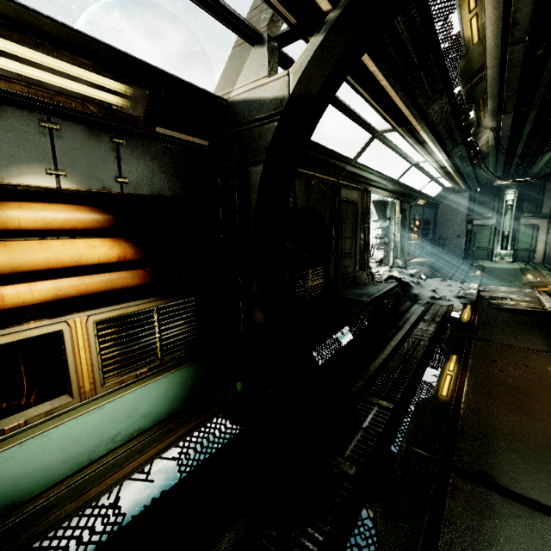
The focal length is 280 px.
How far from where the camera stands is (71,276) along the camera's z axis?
2682 mm

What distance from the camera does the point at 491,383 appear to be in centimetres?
378

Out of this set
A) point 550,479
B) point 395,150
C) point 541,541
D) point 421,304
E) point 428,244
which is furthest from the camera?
point 428,244

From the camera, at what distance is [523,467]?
2.46m

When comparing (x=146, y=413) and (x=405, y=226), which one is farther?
(x=405, y=226)

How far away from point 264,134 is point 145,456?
10.5 feet

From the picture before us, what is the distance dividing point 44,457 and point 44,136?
2.54 metres

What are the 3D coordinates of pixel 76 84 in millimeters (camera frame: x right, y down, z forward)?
(-1598, -1529, 2209)

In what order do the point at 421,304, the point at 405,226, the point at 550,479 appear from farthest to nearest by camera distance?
the point at 405,226
the point at 421,304
the point at 550,479

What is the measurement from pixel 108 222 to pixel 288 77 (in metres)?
2.30

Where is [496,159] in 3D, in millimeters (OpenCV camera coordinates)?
(9731, -5103, 12141)

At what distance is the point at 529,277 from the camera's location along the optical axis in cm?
1096

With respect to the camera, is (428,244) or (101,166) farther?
(428,244)

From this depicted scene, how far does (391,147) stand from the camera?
6.73 m

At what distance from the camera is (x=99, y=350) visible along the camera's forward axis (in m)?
2.78

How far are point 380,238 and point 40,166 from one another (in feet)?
35.9

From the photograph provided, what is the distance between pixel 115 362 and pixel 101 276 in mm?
978

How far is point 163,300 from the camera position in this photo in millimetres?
3262

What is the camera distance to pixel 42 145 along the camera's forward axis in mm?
2273

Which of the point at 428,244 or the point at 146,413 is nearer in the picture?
the point at 146,413

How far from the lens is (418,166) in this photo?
29.8ft

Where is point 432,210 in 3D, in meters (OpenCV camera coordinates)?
(9.77, -4.04, 17.12)

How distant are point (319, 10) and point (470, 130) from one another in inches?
262
